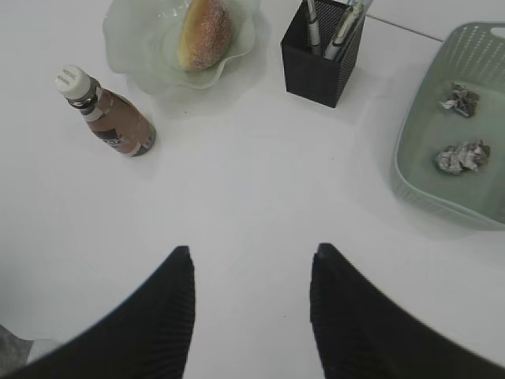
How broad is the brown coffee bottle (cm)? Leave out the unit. 5.1
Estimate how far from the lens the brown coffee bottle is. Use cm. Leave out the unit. 45.1
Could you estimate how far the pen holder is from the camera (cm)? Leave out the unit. 46.1
